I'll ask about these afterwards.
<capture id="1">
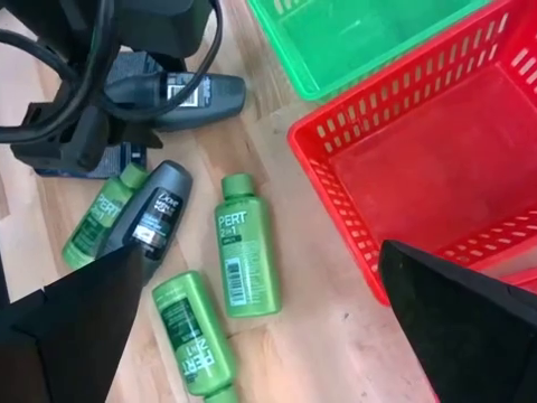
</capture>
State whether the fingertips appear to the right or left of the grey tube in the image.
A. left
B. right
B
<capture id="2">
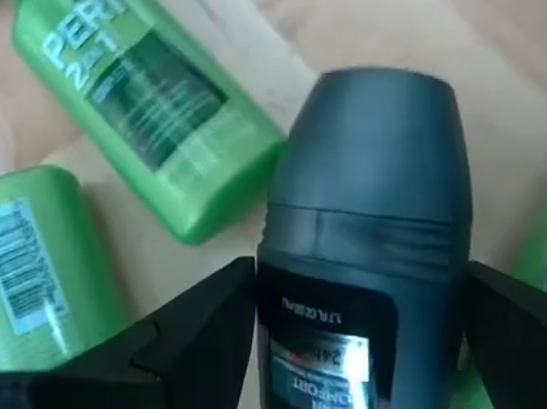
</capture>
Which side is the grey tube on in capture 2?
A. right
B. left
A
